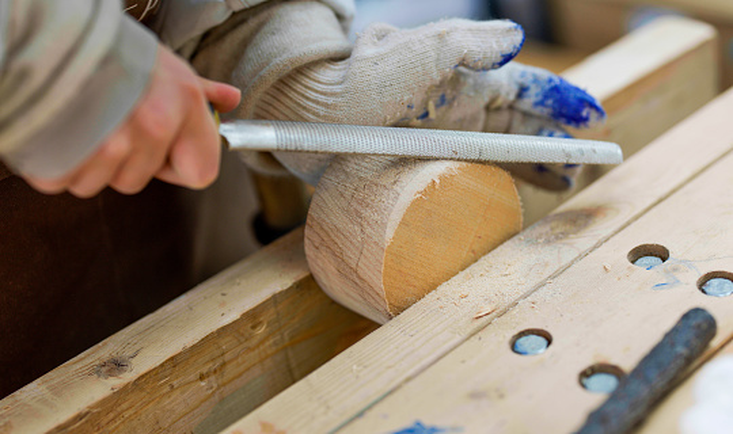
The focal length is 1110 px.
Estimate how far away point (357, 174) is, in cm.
58.6
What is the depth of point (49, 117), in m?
0.46
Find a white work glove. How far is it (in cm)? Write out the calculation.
Pixel: (433, 90)
Edges: (265, 92), (599, 106)
Size in the image = sqrt((599 - 265)**2 + (106 - 92)**2) = 334 px
Real size ~ 18.0 cm
Distance from the camera = focal length * real size / size in the image = 1110 * 18.0 / 334 = 59.8 cm
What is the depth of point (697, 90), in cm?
83.6
